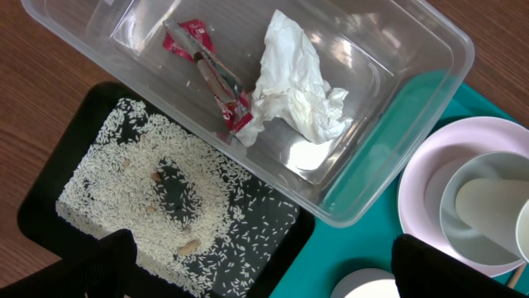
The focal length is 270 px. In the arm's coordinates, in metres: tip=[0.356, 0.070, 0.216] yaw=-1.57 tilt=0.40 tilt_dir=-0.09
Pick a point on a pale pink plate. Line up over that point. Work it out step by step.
Pale pink plate: at (476, 136)
Going straight down, the gripper lands at: (258, 183)
Offset right in the picture ≈ 0.255 m
Offset up in the picture ≈ 0.041 m
Picture right, in the arm's axes = (cos(yaw), sin(yaw)) = (cos(-1.57), sin(-1.57)) = (0.001, -1.000)
Picture up, in the arm's axes = (-sin(yaw), cos(yaw)) = (1.000, 0.001)
Move = offset right · picture right + offset up · picture up = 0.255 · (0.001, -1.000) + 0.041 · (1.000, 0.001) = (0.041, -0.255) m
Goal = tip + move = (0.356, 0.070) + (0.041, -0.255) = (0.397, -0.185) m
Distance to move = √(0.041² + (-0.255)²) = 0.258 m
Already lined up (within 0.02 m)? 0.258 ≥ 0.02, so no
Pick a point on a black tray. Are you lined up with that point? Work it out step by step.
Black tray: at (45, 228)
Going straight down, the gripper lands at: (258, 183)
Offset right in the picture ≈ -0.249 m
Offset up in the picture ≈ -0.074 m
Picture right, in the arm's axes = (cos(yaw), sin(yaw)) = (cos(-1.57), sin(-1.57)) = (0.001, -1.000)
Picture up, in the arm's axes = (-sin(yaw), cos(yaw)) = (1.000, 0.001)
Move = offset right · picture right + offset up · picture up = -0.249 · (0.001, -1.000) + (-0.074) · (1.000, 0.001) = (-0.074, 0.249) m
Goal = tip + move = (0.356, 0.070) + (-0.074, 0.249) = (0.282, 0.319) m
Distance to move = √((-0.074)² + 0.249²) = 0.260 m
Lined up (within 0.02 m)? 0.260 ≥ 0.02, so no
